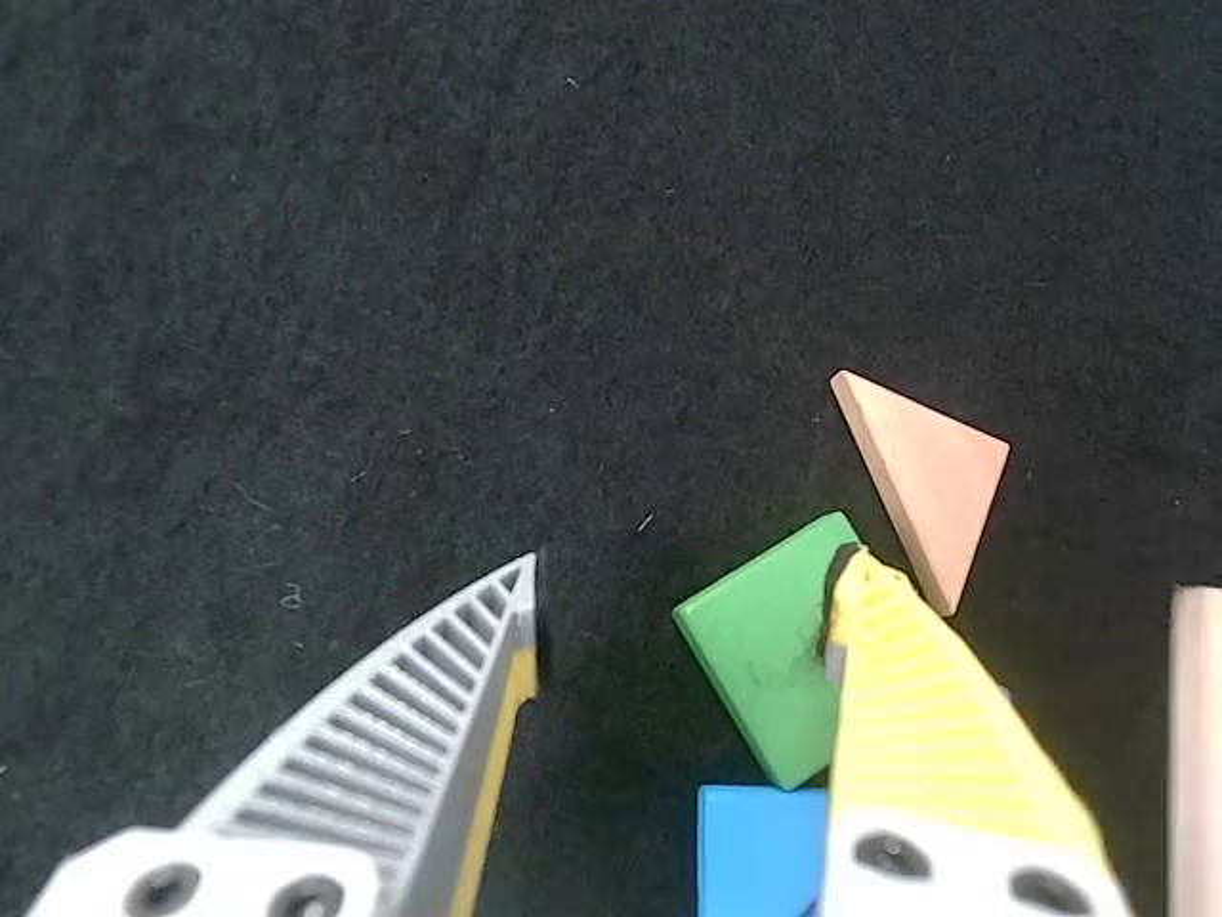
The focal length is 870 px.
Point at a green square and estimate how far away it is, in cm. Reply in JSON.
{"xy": [755, 660], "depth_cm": 15.0}
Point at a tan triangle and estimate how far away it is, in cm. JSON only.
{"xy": [927, 478], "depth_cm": 16.4}
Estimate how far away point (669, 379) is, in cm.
16.6
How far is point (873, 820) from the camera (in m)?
0.079
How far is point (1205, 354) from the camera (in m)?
0.176
